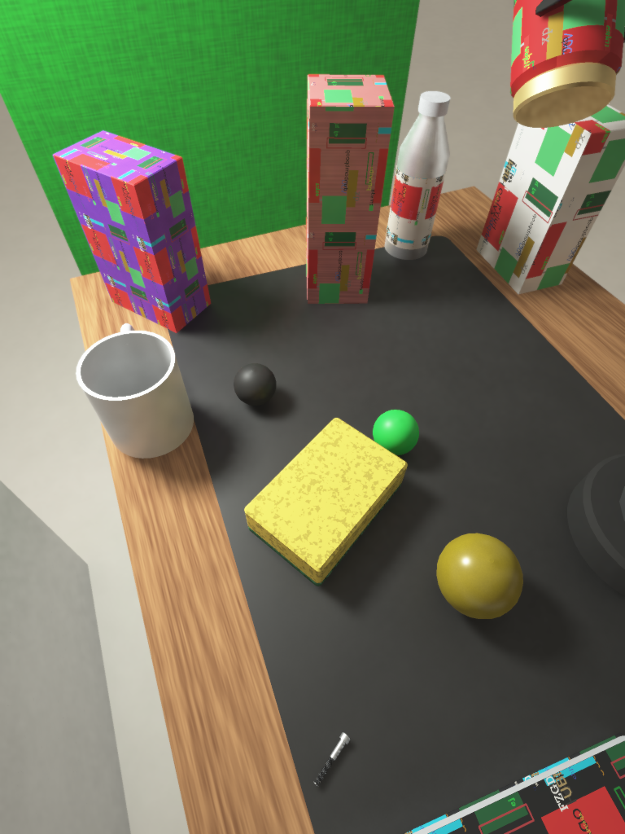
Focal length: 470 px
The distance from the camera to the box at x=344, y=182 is 43 cm.
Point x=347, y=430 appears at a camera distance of 39 cm.
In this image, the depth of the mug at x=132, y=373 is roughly 43 cm.
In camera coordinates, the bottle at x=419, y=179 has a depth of 52 cm.
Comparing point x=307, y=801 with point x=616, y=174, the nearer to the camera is point x=307, y=801.
